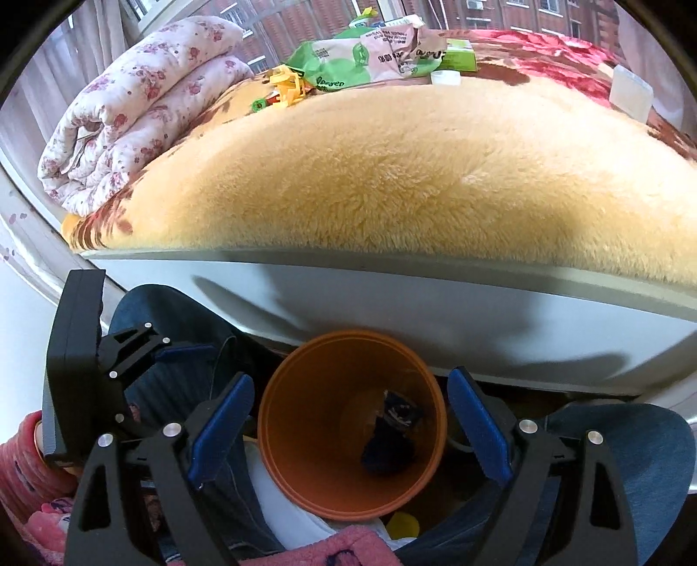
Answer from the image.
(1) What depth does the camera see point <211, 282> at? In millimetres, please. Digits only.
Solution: 379
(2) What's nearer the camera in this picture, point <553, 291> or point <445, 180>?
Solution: point <445, 180>
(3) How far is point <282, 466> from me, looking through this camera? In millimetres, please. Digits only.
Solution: 296
